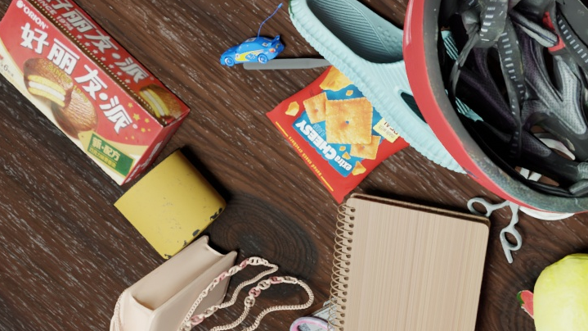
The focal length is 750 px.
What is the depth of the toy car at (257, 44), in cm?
82.8
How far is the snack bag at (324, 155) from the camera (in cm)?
82.4
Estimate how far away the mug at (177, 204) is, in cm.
91.2
